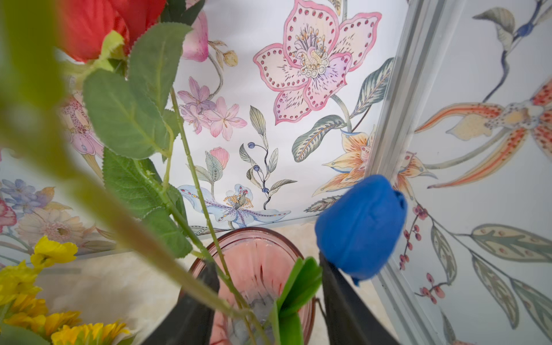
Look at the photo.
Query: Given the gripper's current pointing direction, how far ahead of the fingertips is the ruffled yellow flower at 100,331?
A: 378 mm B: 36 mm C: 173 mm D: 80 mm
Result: D
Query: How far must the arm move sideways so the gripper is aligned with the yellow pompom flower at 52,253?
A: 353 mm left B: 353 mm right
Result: A
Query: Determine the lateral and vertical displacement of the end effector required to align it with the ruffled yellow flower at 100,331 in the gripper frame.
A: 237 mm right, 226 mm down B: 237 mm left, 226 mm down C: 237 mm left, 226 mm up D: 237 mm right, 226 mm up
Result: B
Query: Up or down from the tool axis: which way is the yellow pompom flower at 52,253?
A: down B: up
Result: A
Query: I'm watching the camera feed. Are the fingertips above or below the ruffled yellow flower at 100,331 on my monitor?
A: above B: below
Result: A
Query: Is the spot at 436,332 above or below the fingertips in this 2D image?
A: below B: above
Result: A
